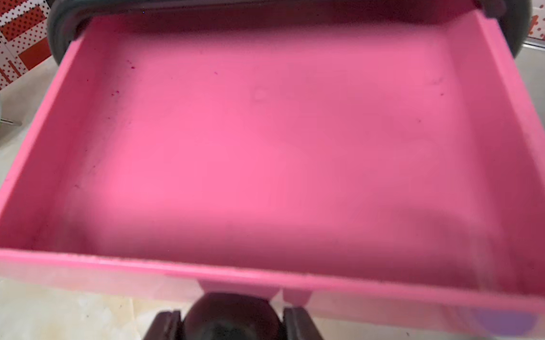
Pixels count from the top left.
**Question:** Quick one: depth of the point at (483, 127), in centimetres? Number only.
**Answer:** 12.5

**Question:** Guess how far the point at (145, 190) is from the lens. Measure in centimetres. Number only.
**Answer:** 13.0

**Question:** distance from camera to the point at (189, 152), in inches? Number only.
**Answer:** 5.4

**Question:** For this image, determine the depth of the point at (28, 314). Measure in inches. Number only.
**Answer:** 8.9

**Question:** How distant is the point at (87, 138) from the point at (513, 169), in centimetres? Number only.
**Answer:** 15.9

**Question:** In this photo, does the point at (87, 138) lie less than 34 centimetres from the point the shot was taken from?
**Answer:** yes

